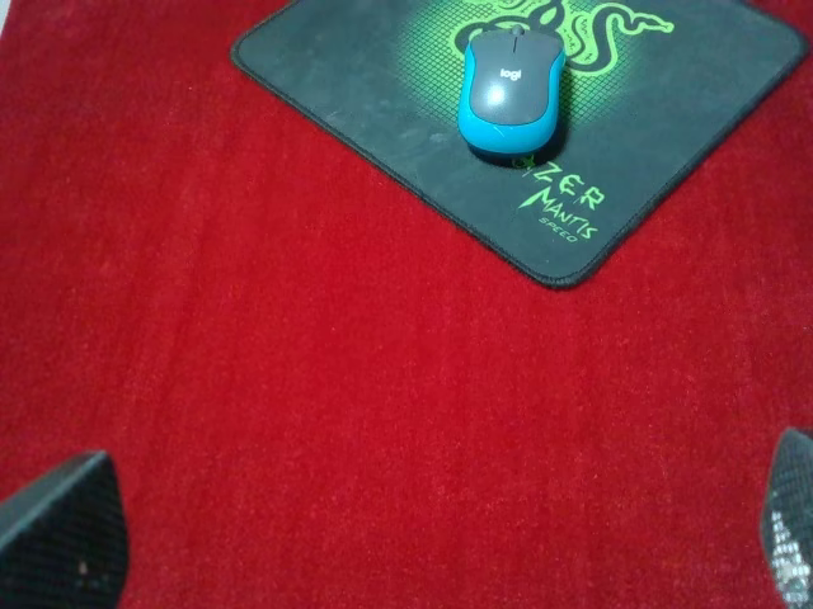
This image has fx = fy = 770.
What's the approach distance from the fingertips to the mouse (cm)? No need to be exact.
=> 34 centimeters
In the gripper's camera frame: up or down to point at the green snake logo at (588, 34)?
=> up
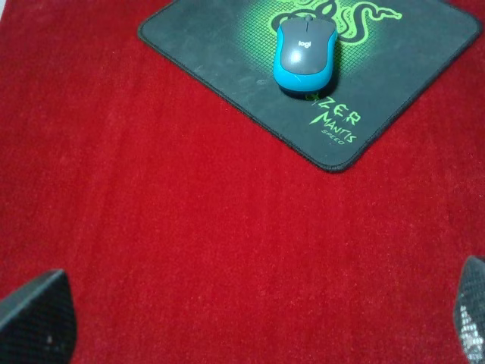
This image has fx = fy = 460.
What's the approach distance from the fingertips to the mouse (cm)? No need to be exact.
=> 34 centimeters
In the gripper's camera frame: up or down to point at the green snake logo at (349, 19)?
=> up
